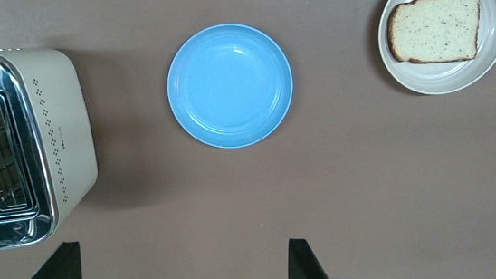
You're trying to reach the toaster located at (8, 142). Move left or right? left
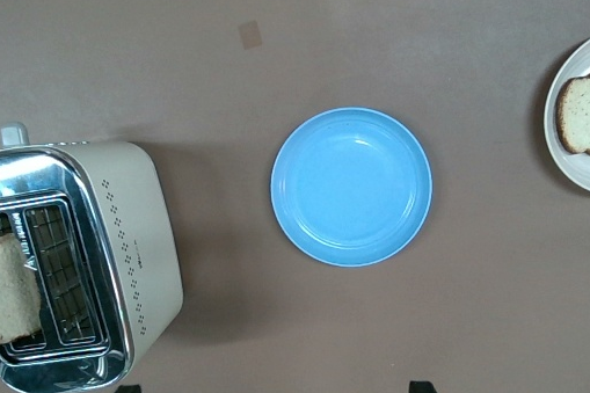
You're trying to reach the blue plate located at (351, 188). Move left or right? right
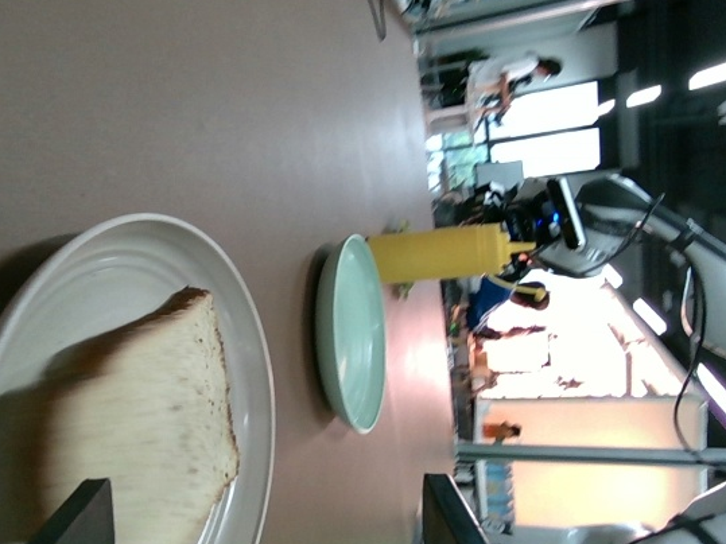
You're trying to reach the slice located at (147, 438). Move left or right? left
